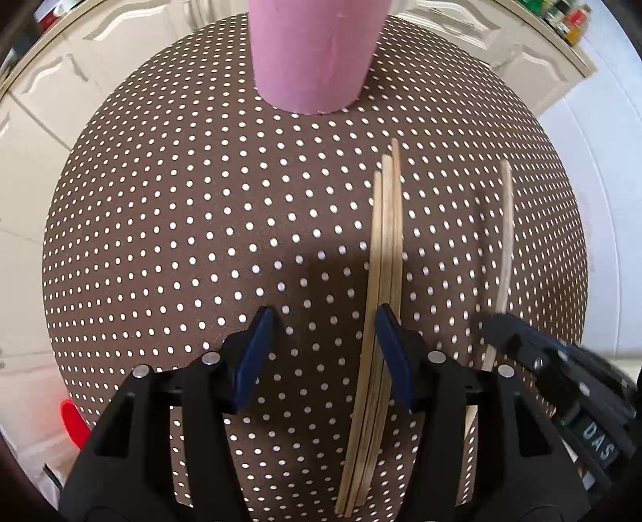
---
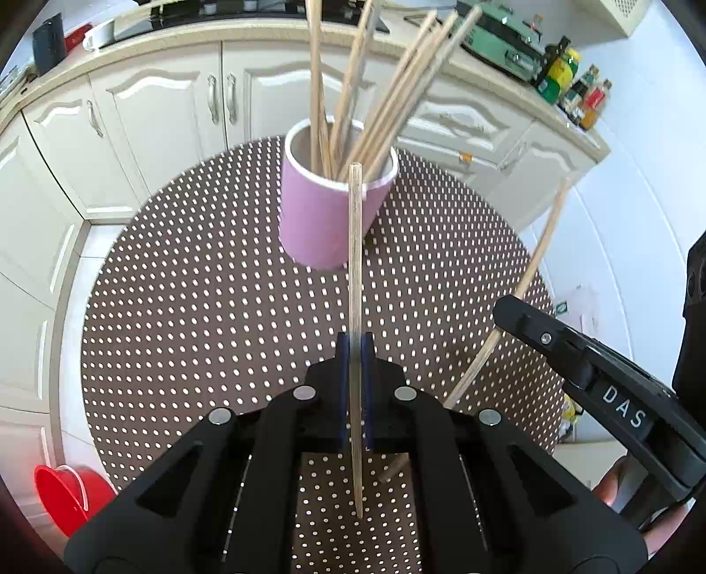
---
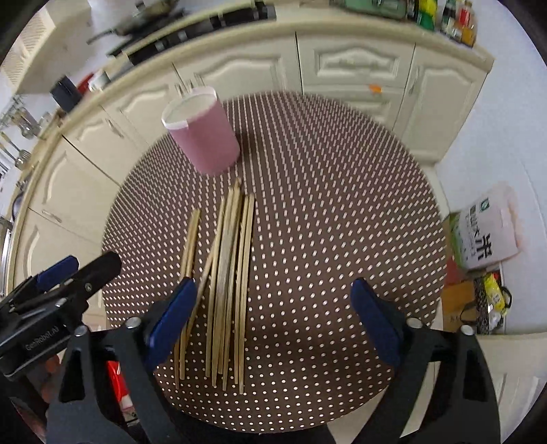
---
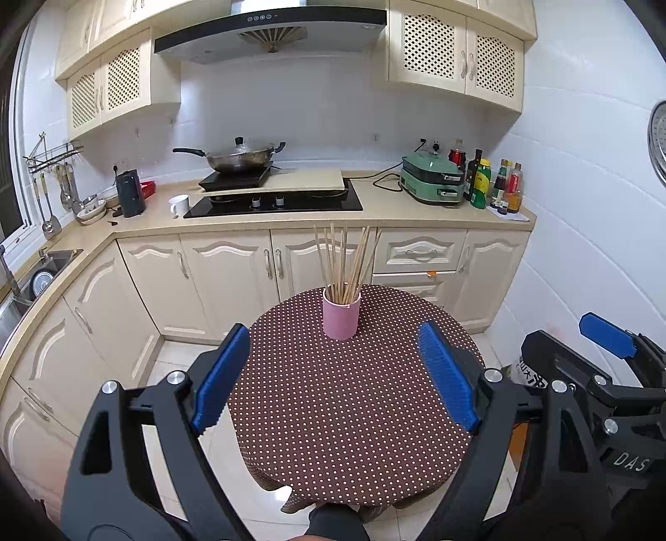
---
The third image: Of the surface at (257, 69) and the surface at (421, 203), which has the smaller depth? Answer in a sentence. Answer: The surface at (421, 203) is the nearer one.
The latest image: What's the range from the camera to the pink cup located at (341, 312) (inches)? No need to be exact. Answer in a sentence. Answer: It's 20 inches away.
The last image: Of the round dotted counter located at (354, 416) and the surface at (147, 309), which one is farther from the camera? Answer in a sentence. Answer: The surface at (147, 309) lies farther out.
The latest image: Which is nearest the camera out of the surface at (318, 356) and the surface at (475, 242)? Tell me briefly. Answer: Going with the surface at (318, 356).
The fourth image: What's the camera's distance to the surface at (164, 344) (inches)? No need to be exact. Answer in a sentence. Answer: The camera is 49 inches from the surface at (164, 344).
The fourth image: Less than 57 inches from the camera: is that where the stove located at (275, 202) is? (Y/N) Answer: Y
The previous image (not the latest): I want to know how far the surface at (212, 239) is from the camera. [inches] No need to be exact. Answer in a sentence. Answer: It's 10 inches away.
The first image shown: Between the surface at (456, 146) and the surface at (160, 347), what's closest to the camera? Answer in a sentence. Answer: The surface at (160, 347) is closer.
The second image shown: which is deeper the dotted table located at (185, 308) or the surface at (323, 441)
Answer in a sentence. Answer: It would be the dotted table located at (185, 308).
